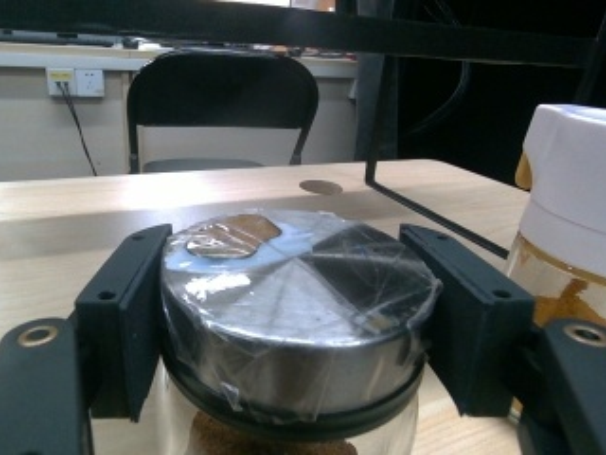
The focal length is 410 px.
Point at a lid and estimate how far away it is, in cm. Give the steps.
Pixel: (300, 294)
Edge pixels: (165, 315), (427, 315)
Apparent span = 427 - 165 = 262 px
Physical span ≈ 4.8 cm
Depth = focal length · physical span / apparent span = 410 · 4.8 / 262 = 7.5 cm
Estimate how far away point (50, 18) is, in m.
0.18
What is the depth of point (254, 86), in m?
0.95
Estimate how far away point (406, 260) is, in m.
0.09
